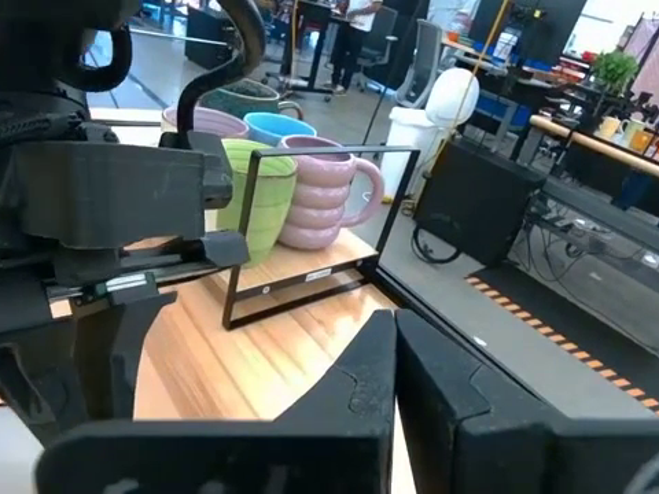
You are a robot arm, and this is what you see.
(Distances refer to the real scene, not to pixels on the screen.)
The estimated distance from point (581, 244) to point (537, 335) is 0.85 metres.
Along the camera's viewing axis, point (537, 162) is 2.71 metres out.
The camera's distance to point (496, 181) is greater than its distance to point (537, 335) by 0.34 metres.
